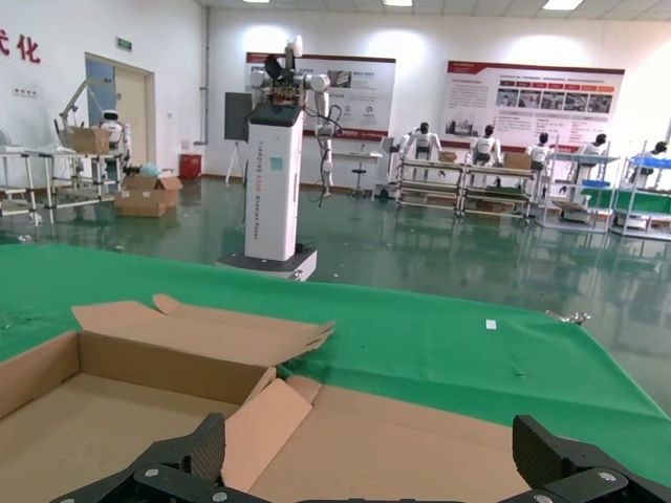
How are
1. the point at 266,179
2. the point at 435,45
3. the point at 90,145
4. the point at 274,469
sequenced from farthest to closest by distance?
the point at 435,45, the point at 90,145, the point at 266,179, the point at 274,469

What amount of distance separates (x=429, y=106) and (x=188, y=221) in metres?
4.082

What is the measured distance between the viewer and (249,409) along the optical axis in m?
0.354

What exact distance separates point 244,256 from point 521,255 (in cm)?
294.5

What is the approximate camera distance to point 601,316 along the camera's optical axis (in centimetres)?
281.6

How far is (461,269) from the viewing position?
3.620 m

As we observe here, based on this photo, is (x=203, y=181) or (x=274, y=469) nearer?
(x=274, y=469)

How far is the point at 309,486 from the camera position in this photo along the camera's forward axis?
0.322m

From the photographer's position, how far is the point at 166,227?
434.5cm

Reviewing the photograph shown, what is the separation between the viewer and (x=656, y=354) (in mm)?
2351

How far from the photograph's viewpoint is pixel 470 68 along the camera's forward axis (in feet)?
20.230

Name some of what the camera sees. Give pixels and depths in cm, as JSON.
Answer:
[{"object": "cardboard lid", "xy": [398, 429], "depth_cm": 41.4}]

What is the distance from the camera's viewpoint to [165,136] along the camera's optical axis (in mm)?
6517

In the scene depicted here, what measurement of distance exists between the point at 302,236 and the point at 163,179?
2078mm

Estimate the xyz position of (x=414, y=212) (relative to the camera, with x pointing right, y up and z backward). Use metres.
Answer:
(1.098, 0.598, -5.882)

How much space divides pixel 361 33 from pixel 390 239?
3768 millimetres

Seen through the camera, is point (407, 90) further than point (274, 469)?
Yes

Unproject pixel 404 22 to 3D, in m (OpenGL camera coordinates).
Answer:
(1.009, 3.524, -6.201)
